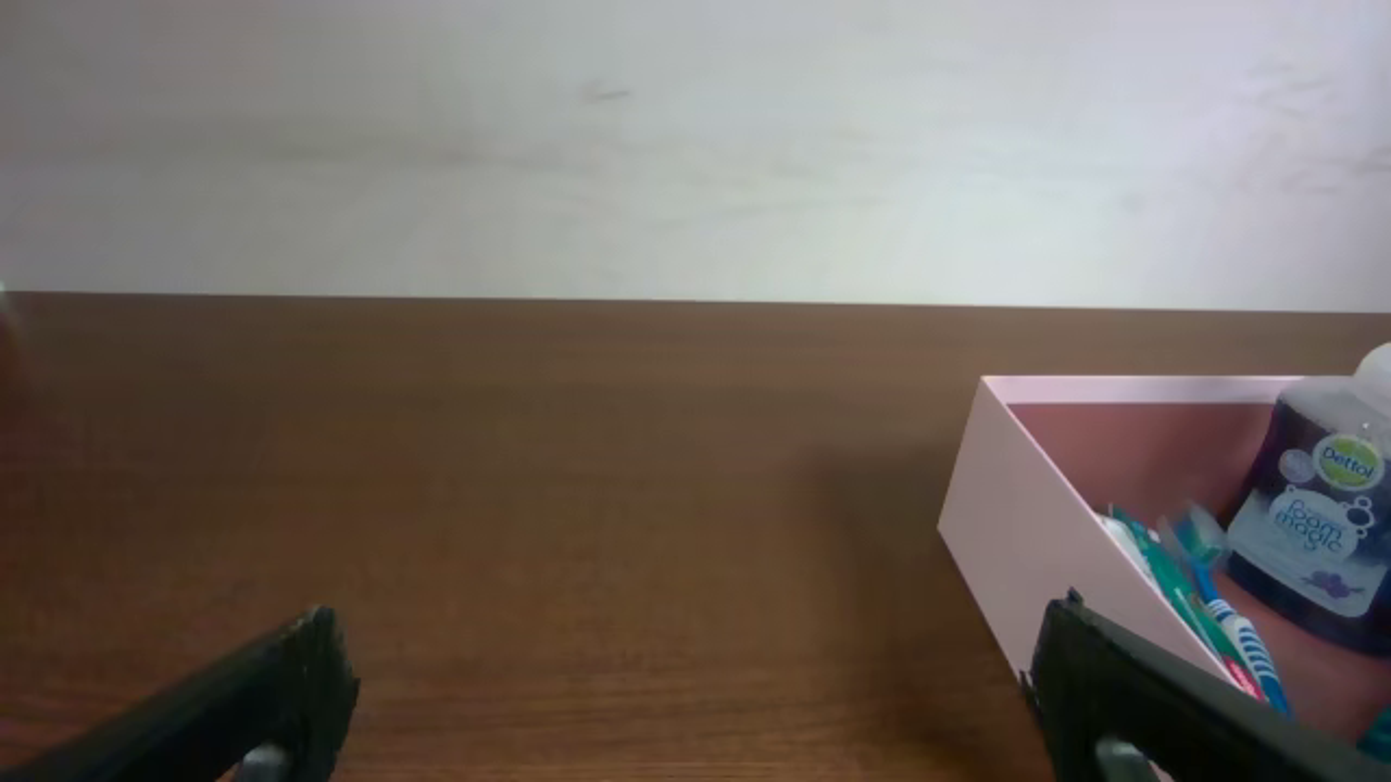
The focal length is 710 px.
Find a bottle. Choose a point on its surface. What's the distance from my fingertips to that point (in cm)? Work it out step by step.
Where the fingertips would meet: at (687, 643), depth: about 9.5 cm
Bottle: at (1311, 524), depth: about 30.0 cm
Forward = object depth - fingertip depth = 30.0 - 9.5 = 20.5 cm
Right of the fingertips: about 26.6 cm
Down from the fingertips: about 2.3 cm
Distance = sqrt(forward^2 + right^2 + down^2) = sqrt(20.5^2 + 26.6^2 + 2.3^2) = 33.7 cm
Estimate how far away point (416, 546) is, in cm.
35.6
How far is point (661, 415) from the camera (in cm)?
46.8
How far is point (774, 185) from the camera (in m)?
0.59
